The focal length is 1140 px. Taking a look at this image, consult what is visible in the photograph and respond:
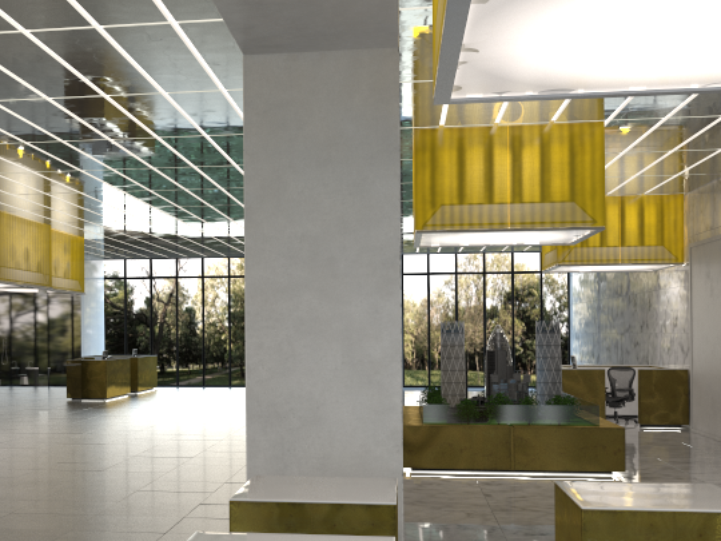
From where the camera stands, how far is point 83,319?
4790cm

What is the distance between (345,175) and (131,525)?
17.9ft

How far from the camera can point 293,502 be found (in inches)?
344

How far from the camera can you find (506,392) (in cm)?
2211

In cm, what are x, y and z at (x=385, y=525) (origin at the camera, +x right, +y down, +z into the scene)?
(17, 194, 870)

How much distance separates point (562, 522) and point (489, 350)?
45.7 ft

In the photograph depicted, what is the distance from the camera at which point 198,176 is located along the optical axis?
25052 mm

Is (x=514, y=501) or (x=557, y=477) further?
(x=557, y=477)

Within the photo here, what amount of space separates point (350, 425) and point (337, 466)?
1.48 feet

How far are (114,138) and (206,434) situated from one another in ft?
31.4

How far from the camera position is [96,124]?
18.5 meters

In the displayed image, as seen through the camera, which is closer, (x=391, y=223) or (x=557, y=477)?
(x=391, y=223)

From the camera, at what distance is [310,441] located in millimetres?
11816

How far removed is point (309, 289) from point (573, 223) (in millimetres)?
8830

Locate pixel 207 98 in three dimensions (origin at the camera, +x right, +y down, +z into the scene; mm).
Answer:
(-2250, -2527, 16740)

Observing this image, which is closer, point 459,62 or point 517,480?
point 459,62

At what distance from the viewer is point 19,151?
20.9m

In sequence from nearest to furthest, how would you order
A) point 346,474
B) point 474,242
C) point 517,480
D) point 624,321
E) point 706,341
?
point 346,474
point 517,480
point 474,242
point 706,341
point 624,321

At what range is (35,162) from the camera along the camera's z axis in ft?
73.2

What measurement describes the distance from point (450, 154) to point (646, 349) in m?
17.4

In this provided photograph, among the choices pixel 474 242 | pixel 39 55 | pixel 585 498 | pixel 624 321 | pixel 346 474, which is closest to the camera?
pixel 585 498

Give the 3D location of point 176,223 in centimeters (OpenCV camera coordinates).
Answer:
(-577, -147, 3550)

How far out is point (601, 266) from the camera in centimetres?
3130
